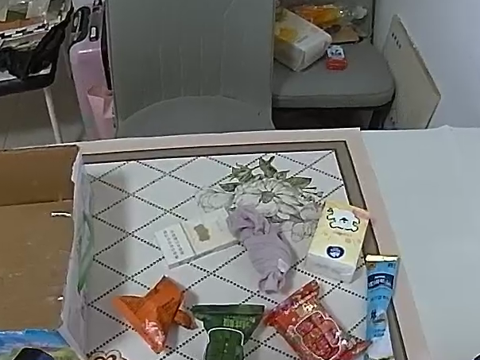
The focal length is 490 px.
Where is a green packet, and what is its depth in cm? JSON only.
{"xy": [226, 358], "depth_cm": 52.0}
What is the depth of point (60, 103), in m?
1.780
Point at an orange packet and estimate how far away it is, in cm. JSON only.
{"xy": [156, 309], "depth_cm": 54.2}
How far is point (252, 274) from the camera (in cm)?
63.2
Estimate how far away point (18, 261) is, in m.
0.603
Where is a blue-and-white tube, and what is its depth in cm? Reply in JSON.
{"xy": [381, 315], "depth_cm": 58.7}
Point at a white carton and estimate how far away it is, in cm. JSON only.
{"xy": [339, 241], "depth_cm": 61.7}
